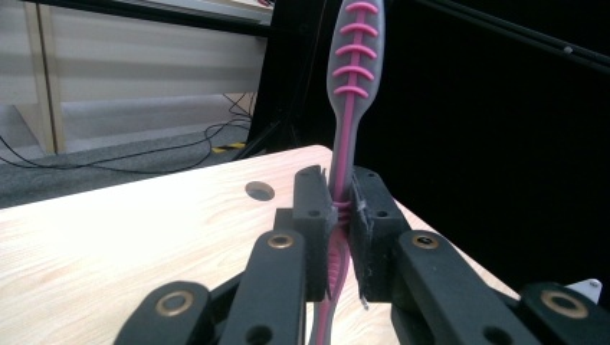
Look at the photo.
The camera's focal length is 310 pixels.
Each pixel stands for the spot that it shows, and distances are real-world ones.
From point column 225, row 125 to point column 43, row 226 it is 179.3 centimeters.
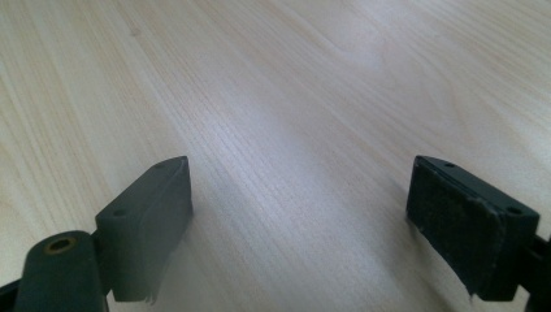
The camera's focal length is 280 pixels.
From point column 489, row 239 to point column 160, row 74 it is 14.0 centimeters.
